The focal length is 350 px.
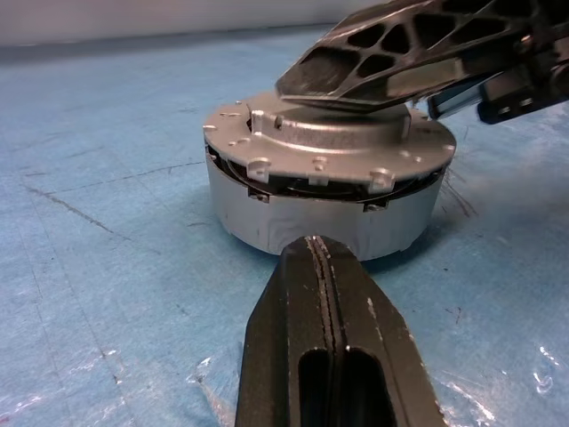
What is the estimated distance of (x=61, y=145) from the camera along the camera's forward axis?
215mm

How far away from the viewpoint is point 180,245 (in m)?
0.140

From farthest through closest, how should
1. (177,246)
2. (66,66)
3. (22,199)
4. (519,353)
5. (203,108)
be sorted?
1. (66,66)
2. (203,108)
3. (22,199)
4. (177,246)
5. (519,353)

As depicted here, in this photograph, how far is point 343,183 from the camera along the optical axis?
4.14 inches

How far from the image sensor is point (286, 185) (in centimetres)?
10.9

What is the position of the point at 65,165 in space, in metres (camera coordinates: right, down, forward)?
(-0.122, -0.029, 0.194)

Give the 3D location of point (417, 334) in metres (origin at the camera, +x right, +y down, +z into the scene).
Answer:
(0.041, 0.036, 0.107)

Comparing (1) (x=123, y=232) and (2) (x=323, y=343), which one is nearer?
(2) (x=323, y=343)

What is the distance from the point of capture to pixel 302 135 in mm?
113

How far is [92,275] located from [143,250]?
20 millimetres

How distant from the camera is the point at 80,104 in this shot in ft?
0.919

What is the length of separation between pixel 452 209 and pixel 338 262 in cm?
10.6

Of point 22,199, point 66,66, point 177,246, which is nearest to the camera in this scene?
point 177,246

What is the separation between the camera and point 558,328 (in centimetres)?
11.0

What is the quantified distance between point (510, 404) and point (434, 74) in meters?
0.096

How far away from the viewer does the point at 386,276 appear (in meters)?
0.128

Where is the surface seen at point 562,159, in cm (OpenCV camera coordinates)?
(17.0, -3.5, 20.9)

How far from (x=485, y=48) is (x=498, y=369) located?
9.4 centimetres

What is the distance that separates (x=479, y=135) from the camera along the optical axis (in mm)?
239

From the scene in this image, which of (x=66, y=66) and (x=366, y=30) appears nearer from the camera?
(x=366, y=30)

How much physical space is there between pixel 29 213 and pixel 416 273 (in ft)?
0.549

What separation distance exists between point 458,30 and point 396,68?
0.065 feet

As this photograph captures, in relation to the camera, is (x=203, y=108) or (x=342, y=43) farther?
(x=203, y=108)
